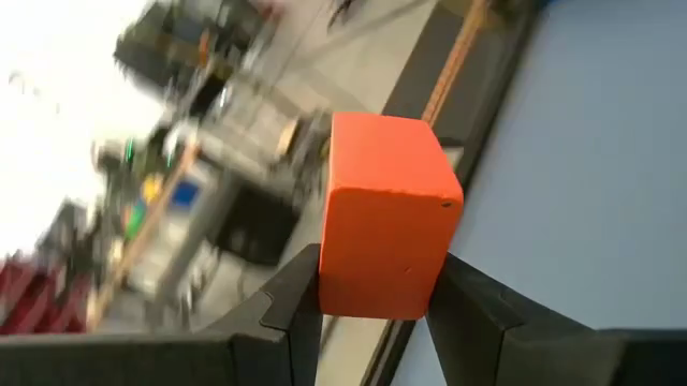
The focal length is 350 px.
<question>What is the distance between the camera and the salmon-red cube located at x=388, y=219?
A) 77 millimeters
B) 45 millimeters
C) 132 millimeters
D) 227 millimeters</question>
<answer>A</answer>
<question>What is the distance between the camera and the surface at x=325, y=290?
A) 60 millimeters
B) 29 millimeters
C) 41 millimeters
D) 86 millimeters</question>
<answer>D</answer>
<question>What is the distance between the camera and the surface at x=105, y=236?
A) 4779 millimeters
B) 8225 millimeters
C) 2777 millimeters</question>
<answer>C</answer>
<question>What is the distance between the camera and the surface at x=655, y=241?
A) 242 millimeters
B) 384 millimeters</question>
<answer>A</answer>
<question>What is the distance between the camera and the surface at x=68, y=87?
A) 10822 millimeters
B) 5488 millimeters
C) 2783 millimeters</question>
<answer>C</answer>
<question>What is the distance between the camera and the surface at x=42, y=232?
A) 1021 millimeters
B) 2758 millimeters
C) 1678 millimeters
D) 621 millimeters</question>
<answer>B</answer>
